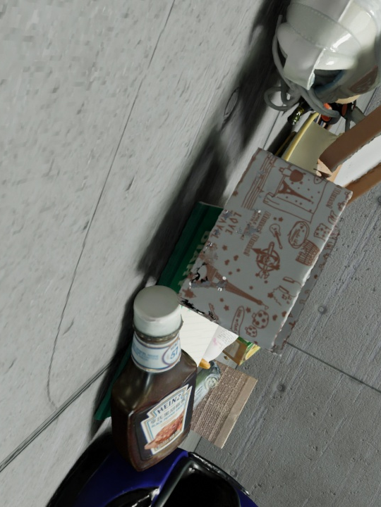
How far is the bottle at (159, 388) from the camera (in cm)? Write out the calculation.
Edges: (165, 286), (142, 470)
True size ≈ 15.7 cm
Apparent size = √((165 − 142)² + (470 − 286)²) = 185 px
Focal length ≈ 650 px
Distance from the camera = focal length × true size ÷ apparent size = 650 × 15.7 ÷ 185 = 55.2 cm
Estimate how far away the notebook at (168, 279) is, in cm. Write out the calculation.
Edges: (210, 204), (101, 420)
True size ≈ 22.5 cm
Apparent size = √((210 − 101)² + (420 − 204)²) = 242 px
Distance from the camera = focal length × true size ÷ apparent size = 650 × 22.5 ÷ 242 = 60.4 cm
